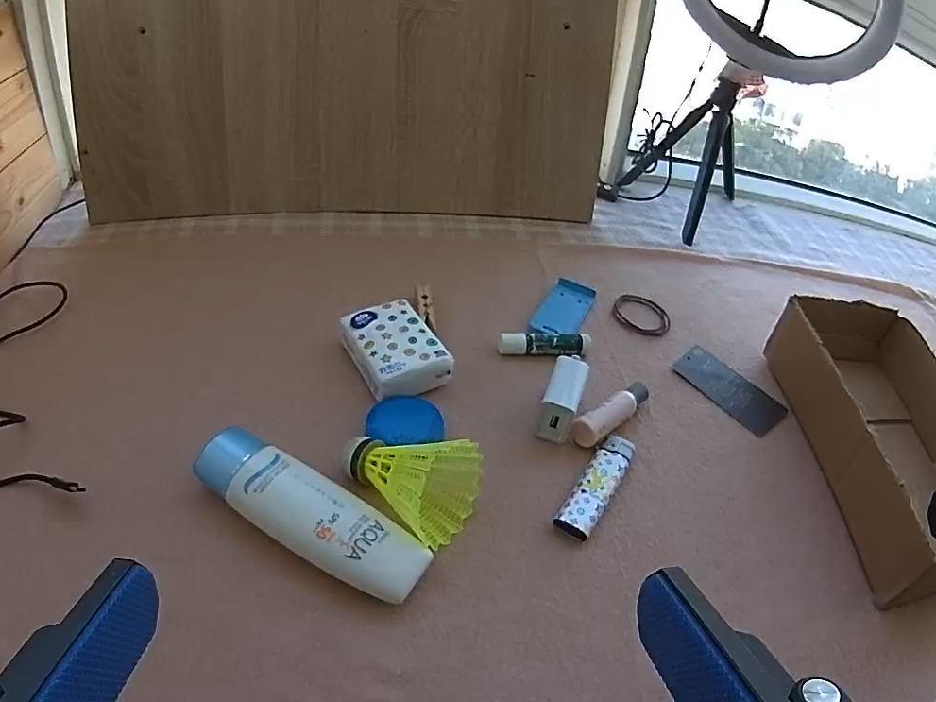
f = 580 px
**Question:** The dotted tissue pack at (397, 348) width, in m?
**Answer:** Approximately 0.061 meters

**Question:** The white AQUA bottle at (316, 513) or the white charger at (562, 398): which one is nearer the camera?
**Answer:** The white AQUA bottle

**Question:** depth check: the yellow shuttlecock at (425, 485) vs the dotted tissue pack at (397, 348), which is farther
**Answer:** The dotted tissue pack

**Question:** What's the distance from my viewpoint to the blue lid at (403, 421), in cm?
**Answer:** Approximately 36.9 centimeters

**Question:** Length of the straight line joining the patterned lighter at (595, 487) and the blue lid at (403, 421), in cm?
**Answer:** Approximately 12.7 centimeters

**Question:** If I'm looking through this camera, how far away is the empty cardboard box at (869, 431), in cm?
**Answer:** Approximately 30.2 centimeters

